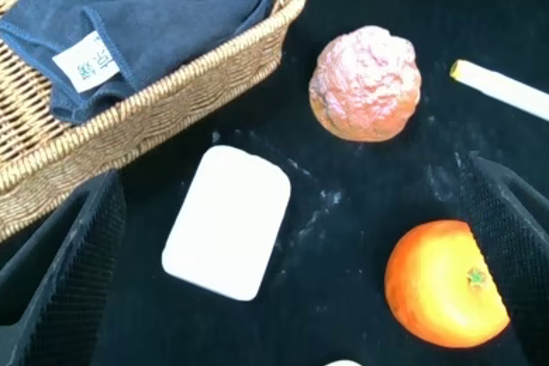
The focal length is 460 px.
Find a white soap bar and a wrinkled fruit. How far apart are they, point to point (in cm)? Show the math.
White soap bar: at (217, 249), depth ≈ 26.4 cm
Wrinkled fruit: at (365, 82), depth ≈ 27.9 cm
Difference in the image plane ≈ 13.5 cm
Depth difference = 27.9 − 26.4 = 1.5 cm
Straight-line distance = √(difference in the image plane² + depth difference²) = √(13.5² + 1.5²) = 13.6 cm
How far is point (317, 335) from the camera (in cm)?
27.9
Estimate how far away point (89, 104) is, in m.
0.260
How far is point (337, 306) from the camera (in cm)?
28.6
